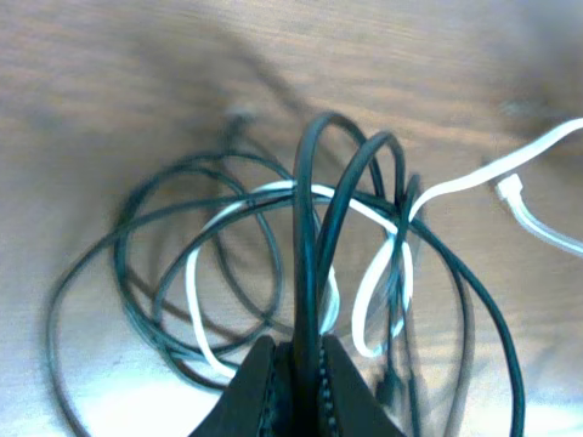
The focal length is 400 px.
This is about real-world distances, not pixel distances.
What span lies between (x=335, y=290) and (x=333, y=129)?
0.404 ft

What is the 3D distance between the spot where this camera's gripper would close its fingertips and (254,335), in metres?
0.17

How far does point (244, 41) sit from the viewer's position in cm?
29.1

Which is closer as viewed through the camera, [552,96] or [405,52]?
[405,52]

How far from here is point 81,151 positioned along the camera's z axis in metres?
0.24

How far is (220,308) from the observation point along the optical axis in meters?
0.25

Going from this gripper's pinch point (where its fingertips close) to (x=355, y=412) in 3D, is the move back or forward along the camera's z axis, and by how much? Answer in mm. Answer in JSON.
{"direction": "back", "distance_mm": 34}

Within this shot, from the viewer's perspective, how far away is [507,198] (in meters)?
0.36

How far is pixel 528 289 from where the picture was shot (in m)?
0.35

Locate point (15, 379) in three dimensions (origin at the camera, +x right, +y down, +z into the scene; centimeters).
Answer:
(-14.5, 8.4, 20.6)

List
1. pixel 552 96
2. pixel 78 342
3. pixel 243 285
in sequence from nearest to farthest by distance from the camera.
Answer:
pixel 78 342 < pixel 243 285 < pixel 552 96

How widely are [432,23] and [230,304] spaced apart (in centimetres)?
31.4

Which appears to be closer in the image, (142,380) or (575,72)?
(142,380)

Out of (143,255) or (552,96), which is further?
(552,96)

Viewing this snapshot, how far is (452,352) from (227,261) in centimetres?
19.2

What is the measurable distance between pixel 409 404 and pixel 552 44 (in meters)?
0.41

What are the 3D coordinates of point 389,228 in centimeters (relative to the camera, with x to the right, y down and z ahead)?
(7.6, 0.8, 30.6)

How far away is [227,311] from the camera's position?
252mm

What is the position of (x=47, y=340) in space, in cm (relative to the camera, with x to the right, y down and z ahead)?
(-13.2, 6.6, 21.5)

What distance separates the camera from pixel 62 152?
234mm

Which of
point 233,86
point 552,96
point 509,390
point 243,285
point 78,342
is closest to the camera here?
point 78,342

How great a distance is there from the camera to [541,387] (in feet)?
1.09

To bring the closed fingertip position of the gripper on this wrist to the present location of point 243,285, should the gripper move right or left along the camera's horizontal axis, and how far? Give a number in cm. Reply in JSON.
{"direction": "left", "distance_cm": 3.2}

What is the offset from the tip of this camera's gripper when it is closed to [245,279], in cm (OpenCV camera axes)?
(-3.0, 0.6, 16.4)

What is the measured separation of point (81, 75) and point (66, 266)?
11.8 centimetres

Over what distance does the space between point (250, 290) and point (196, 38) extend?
18.0cm

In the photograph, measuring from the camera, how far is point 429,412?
0.950 feet
